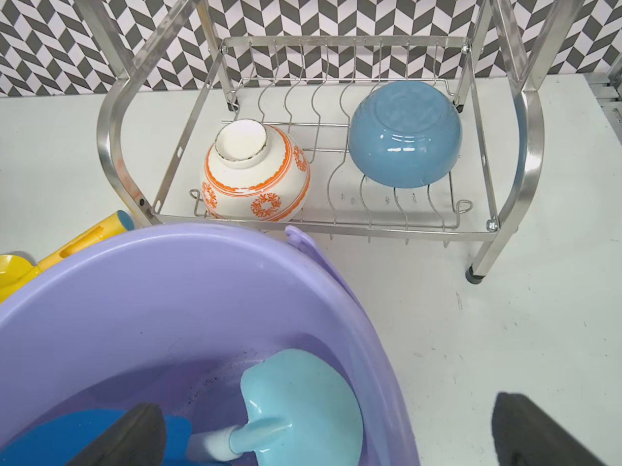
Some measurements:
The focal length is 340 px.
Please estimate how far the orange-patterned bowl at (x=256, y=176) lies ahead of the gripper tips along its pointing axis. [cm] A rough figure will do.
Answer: 22 cm ahead.
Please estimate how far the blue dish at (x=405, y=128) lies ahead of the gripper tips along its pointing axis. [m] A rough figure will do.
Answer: Something like 0.25 m.
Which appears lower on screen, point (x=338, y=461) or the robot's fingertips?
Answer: In the image, point (x=338, y=461) appears lower than the robot's fingertips.
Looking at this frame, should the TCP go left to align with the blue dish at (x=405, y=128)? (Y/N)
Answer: N
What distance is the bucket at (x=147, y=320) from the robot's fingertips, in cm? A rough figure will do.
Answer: My estimate: 15 cm.
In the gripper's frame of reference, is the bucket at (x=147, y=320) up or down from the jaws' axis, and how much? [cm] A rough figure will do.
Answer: Move the gripper 6 cm down.
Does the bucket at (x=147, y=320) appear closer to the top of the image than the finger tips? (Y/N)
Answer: Y.
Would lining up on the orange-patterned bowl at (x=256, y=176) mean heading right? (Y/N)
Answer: N
